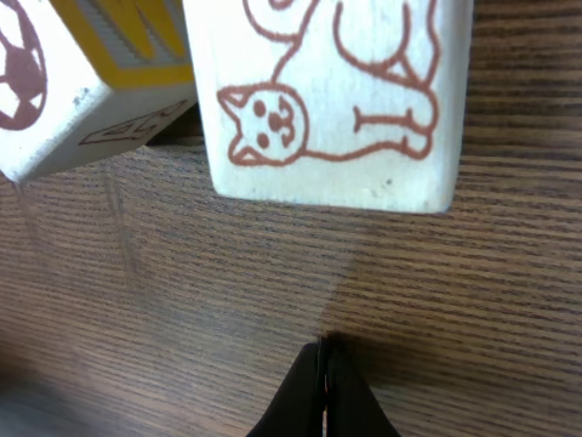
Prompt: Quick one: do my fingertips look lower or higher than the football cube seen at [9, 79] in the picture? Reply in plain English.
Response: In the picture, the fingertips appear lower than the football cube seen at [9, 79].

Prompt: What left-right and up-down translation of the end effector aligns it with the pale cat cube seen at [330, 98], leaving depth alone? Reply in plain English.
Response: 0.1 cm right and 6.5 cm up, roughly.

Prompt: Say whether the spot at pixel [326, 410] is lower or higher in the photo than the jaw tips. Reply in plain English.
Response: The spot at pixel [326, 410] is lower in the photo.

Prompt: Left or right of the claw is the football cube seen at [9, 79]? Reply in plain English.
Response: For the football cube seen at [9, 79], it's left.

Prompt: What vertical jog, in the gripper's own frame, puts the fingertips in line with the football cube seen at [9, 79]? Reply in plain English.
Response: I'd say 6.6 cm up.

